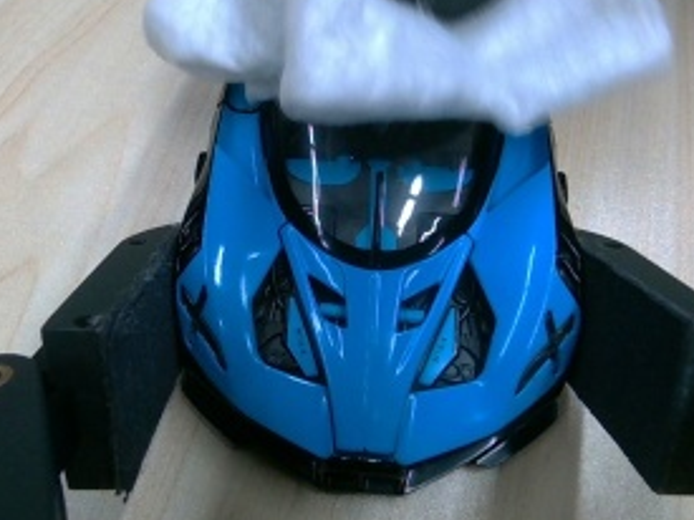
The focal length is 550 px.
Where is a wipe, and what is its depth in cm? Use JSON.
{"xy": [271, 16], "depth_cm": 8.4}
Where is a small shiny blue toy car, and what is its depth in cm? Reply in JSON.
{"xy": [379, 314], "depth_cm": 7.7}
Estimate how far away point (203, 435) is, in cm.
10.0
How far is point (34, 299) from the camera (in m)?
0.11
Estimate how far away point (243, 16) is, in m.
0.09
